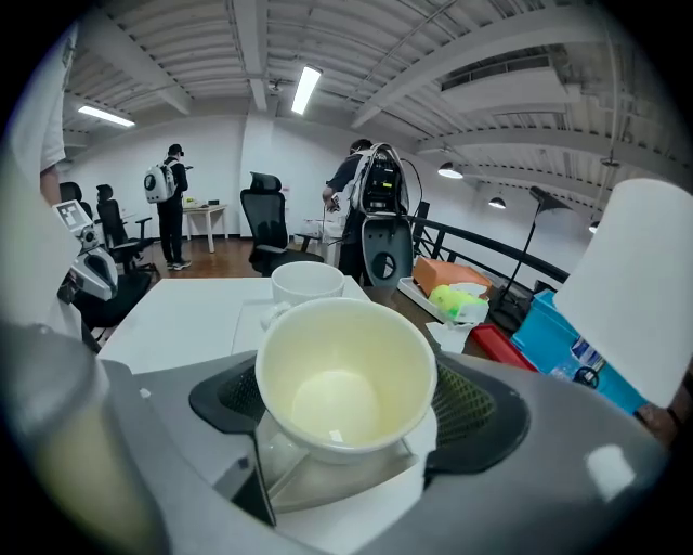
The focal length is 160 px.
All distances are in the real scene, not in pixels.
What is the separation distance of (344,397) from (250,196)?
1.45 meters

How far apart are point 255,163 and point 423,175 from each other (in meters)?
4.06

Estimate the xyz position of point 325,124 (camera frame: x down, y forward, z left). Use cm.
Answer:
(-322.4, 276.3, 50.4)

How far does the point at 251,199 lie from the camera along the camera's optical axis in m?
1.12

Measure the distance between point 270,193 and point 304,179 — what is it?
2.30 m

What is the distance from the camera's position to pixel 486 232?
13.579 feet

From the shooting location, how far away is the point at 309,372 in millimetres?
92

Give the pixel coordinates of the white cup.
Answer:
(305,283)

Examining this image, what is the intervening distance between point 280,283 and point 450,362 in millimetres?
170

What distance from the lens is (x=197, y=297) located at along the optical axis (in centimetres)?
30.6

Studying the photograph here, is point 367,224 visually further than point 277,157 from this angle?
No

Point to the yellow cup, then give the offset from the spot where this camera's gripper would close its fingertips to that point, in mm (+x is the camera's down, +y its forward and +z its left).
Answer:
(344,379), offset (14, -14, -4)

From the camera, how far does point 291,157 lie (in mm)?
2903

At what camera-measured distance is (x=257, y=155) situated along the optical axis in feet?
8.16

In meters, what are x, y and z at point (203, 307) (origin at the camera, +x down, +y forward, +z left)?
(0.073, 0.284, 0.320)

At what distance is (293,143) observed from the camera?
2.79 meters

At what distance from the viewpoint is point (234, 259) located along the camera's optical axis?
2.28 m

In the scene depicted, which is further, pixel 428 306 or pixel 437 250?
pixel 437 250

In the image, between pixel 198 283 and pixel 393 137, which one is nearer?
pixel 198 283
